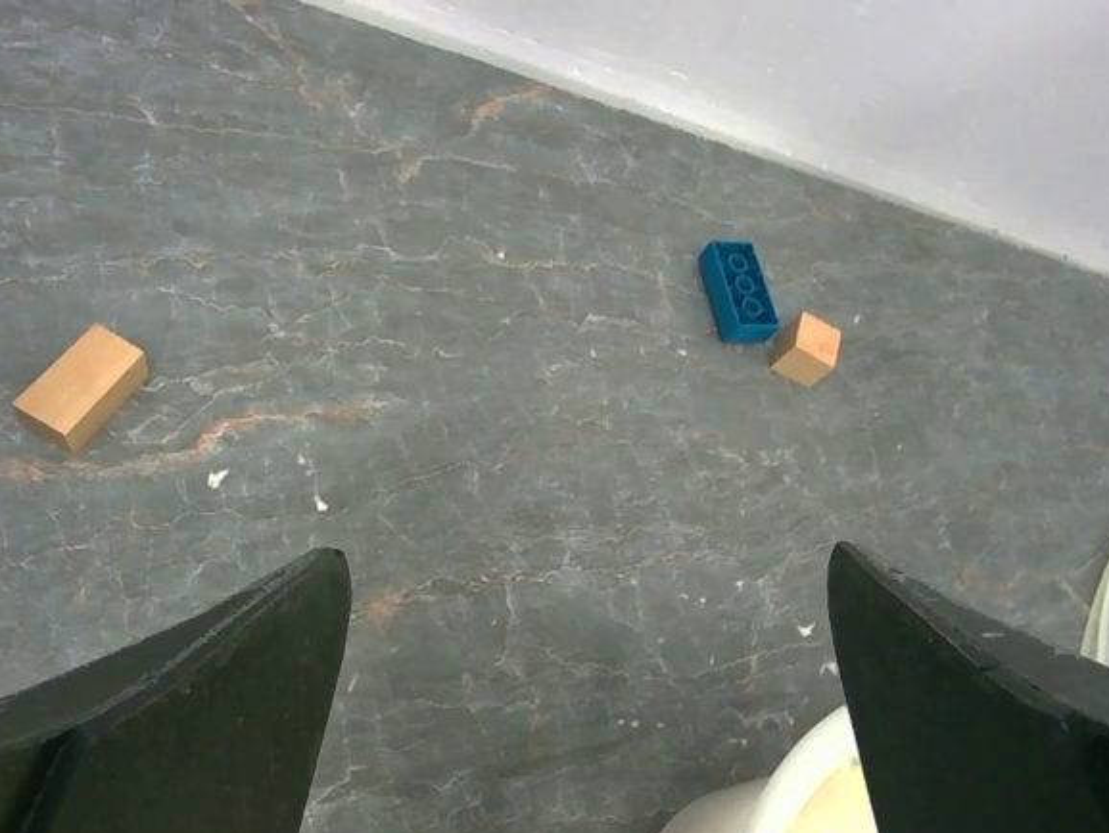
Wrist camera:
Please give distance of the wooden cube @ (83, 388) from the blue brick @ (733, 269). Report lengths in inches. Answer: 14.2
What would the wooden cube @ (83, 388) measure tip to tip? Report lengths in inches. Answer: 2.0
